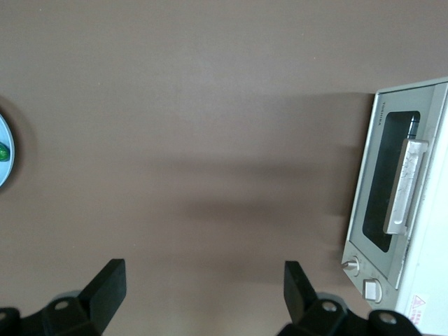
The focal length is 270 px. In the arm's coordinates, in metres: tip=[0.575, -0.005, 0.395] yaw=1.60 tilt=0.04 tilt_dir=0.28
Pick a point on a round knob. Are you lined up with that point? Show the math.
Round knob: at (350, 264)
Going straight down, the gripper lands at: (221, 161)
Gap right in the picture ~ 0.238 m
Gap up in the picture ~ -0.189 m
Picture right, in the arm's axes = (cos(yaw), sin(yaw)) = (cos(1.60), sin(1.60)) = (-0.029, 1.000)
Picture up, in the arm's axes = (-sin(yaw), cos(yaw)) = (-1.000, -0.029)
Move = gap right * picture right + gap up * picture up = 0.238 * (-0.029, 1.000) + (-0.189) * (-1.000, -0.029) = (0.182, 0.243) m
Target = tip + move = (0.575, -0.005) + (0.182, 0.243) = (0.757, 0.238) m
Length of the move = sqrt(0.182**2 + 0.243**2) = 0.304 m
Lined up (within 0.02 m)? 0.304 >= 0.02, so no
